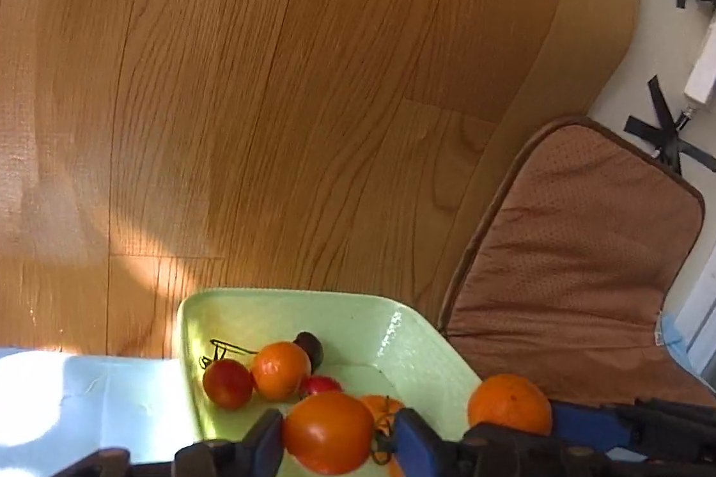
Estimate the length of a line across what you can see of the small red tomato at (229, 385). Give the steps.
Actual span ≈ 3.2 cm
Edges: (209, 365), (247, 403)
Span in pixels = √((247 - 209)² + (403 - 365)²) = 54 px
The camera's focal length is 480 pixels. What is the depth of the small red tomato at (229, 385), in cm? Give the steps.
Distance = focal length × actual span / span in pixels = 480 × 3.2 / 54 = 28.4 cm
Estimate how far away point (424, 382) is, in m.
0.324
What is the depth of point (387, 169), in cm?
33.9
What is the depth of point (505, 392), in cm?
18.5
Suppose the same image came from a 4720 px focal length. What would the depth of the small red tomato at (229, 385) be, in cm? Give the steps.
Distance = focal length × actual span / span in pixels = 4720 × 3.2 / 54 = 279.7 cm
